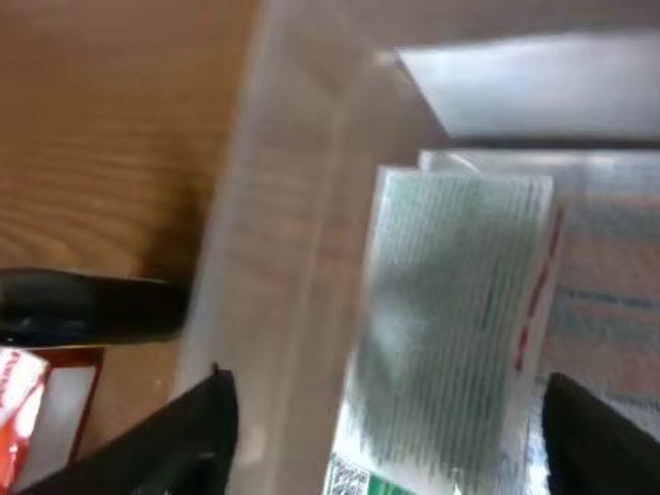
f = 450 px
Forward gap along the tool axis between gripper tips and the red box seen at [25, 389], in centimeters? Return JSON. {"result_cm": 10.4}
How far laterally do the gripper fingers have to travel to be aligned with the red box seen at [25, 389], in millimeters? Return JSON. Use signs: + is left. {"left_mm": 190}
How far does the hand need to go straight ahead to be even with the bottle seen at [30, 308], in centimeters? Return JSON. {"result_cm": 7.4}
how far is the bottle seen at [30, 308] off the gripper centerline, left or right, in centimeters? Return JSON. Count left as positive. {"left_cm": 14.1}
